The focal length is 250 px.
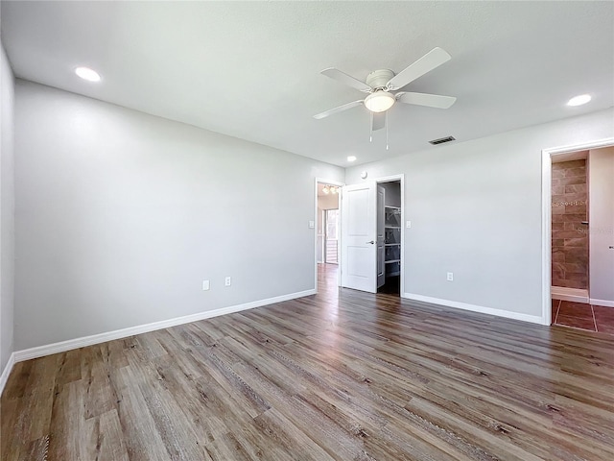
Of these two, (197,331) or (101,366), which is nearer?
(101,366)

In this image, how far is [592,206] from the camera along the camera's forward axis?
4.04m

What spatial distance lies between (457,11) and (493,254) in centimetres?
315

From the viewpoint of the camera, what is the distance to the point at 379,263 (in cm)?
526

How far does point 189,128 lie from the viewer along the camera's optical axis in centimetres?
329

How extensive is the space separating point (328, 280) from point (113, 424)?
195 inches

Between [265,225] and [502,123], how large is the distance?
11.5 feet

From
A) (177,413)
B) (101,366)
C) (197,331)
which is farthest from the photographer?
(197,331)

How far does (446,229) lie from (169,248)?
4047mm

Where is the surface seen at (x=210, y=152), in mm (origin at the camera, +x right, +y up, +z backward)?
(-1325, 1075, -3475)

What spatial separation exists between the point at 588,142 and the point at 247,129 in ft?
13.5

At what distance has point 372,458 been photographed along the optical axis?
1.30 meters

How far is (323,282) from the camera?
5945mm

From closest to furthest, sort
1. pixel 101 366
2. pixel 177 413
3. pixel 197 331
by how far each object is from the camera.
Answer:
pixel 177 413, pixel 101 366, pixel 197 331

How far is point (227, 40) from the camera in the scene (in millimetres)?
1811

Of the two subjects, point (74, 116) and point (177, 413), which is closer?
point (177, 413)

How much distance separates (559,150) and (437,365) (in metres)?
3.05

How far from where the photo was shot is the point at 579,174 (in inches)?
178

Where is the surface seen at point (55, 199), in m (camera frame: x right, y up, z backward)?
(-2.43, 0.30, -2.44)

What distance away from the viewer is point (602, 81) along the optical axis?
89.7 inches

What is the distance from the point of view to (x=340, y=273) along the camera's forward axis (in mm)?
5523

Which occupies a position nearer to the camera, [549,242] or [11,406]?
[11,406]

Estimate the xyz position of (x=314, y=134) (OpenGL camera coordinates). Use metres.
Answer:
(0.10, 1.35, -3.57)
